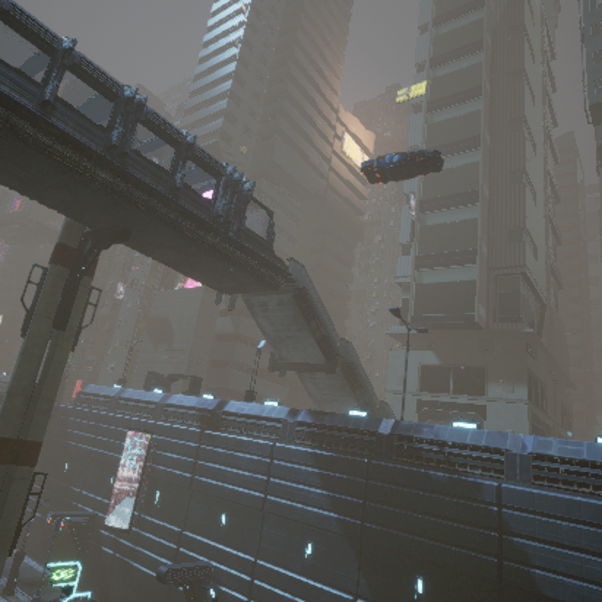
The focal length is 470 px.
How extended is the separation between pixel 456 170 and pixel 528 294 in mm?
13458

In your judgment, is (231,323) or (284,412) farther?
(231,323)

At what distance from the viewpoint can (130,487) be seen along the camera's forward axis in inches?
1298

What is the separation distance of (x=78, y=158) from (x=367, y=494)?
1971cm

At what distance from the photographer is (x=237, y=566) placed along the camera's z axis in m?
25.9

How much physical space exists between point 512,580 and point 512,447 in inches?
197

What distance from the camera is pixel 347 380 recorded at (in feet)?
107

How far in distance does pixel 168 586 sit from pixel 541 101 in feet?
199

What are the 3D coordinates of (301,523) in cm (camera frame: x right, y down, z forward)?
(-7, 1157, 2486)

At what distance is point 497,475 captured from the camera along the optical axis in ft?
68.6

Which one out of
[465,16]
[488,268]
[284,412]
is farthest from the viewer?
[465,16]

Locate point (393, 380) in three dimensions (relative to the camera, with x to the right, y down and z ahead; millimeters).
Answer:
(8606, 7477, 45485)

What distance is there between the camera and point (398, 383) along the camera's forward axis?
45.1 meters

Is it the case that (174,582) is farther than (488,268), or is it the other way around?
(488,268)

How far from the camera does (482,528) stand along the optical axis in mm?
20334

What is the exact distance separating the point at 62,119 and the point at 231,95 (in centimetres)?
4676

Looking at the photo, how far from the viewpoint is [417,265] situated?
4495 cm

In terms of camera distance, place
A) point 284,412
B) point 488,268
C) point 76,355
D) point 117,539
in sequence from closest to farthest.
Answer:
point 284,412
point 117,539
point 488,268
point 76,355

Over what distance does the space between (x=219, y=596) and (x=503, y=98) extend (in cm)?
5017

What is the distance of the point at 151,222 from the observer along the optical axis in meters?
20.3

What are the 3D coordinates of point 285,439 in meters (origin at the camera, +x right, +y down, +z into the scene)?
(-0.99, 7.94, 27.34)

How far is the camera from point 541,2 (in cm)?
6183
